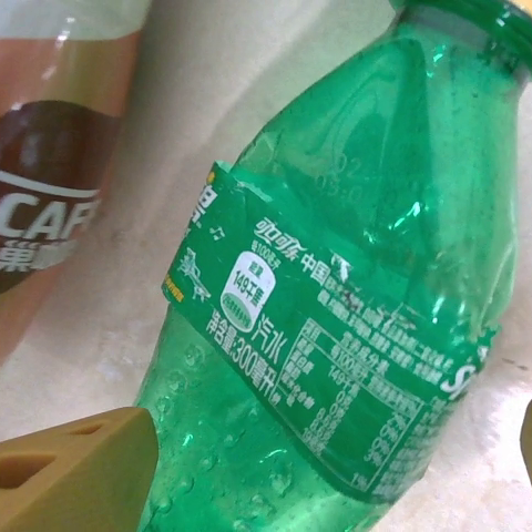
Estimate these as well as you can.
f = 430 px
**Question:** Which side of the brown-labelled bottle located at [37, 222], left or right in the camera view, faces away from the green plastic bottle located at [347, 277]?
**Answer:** left

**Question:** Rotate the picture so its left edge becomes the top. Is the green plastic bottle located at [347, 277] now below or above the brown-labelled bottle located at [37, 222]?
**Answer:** below

